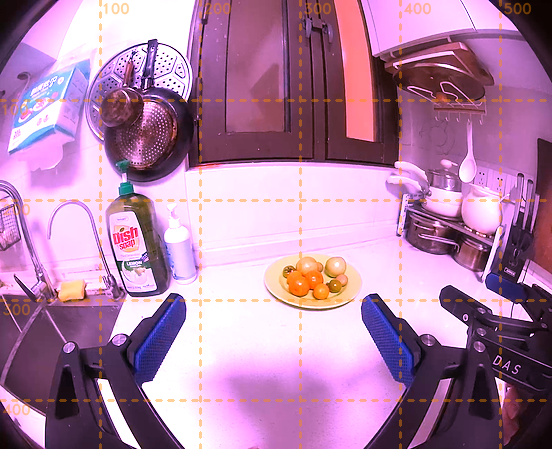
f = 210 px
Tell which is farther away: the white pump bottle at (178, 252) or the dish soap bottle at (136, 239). The white pump bottle
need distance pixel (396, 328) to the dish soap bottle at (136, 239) 42.9 centimeters
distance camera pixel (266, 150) 56.8 centimeters
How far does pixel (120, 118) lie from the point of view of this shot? 29.7 centimeters
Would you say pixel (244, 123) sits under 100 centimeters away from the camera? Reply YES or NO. YES
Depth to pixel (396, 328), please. 7.5 centimeters
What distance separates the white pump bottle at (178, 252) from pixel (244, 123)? 38.9 centimeters
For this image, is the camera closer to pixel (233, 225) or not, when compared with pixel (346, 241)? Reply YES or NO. YES
